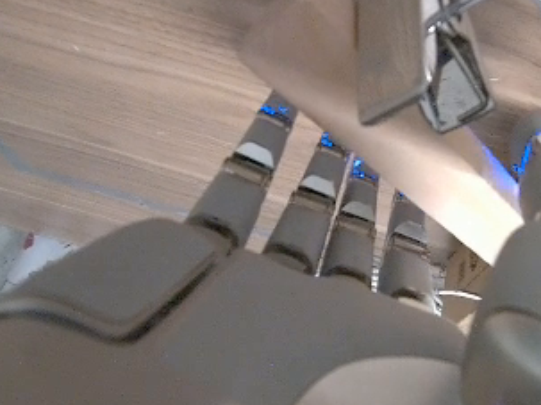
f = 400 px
Length of the straight line joining the spot at pixel (83, 11) and the spot at pixel (115, 173)? (Unit: inches) Number only.
7.5
What's the distance to the spot at pixel (65, 40) from the camera position? (Unit: inches) Number only.
9.9
What is the distance between the camera and the spot at pixel (115, 173)? (Unit: inches) Number only.
15.8
Which is the closer of the two, the spot at pixel (184, 50) or the spot at pixel (129, 82)?
spot at pixel (184, 50)
Depth reading at the spot at pixel (83, 11)? (Unit: inches) Number only.
8.9
How far is the spot at pixel (145, 43) from me, looking through this camera? (Unit: inches) Number only.
9.1
